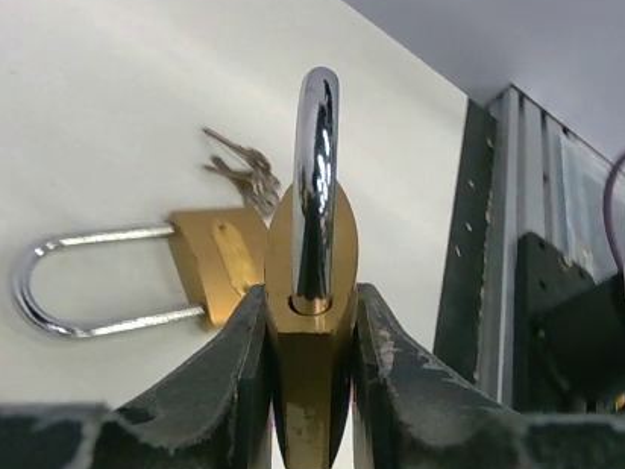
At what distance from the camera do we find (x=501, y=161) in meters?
0.50

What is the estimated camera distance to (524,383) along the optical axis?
33.5cm

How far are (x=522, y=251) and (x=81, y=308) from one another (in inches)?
11.78

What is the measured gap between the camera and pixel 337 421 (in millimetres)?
112

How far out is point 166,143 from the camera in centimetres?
30.0

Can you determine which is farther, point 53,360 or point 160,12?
point 160,12

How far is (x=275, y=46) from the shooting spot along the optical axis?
399 mm

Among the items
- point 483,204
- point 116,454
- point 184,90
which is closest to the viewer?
point 116,454

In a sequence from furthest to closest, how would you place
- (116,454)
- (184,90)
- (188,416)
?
(184,90), (188,416), (116,454)

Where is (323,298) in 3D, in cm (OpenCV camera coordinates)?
(0.2, 1.0, 9.6)

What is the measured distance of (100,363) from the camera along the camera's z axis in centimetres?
22.3

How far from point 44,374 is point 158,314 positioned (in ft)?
0.16

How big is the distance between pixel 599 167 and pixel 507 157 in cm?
15.1

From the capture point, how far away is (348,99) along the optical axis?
1.349 feet

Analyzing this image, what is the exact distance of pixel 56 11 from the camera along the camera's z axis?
0.31 m

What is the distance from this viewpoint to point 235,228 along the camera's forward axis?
10.83 inches

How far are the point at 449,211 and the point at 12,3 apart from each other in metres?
0.29

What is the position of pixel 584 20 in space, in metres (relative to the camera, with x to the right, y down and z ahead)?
(0.247, -0.194, 0.524)

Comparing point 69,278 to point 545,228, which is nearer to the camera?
point 69,278

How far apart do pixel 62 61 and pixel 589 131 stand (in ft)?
1.66

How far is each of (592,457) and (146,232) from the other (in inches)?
9.66

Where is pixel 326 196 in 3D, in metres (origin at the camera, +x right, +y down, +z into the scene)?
(0.002, -0.006, 0.091)

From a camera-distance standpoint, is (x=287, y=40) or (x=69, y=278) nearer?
(x=69, y=278)
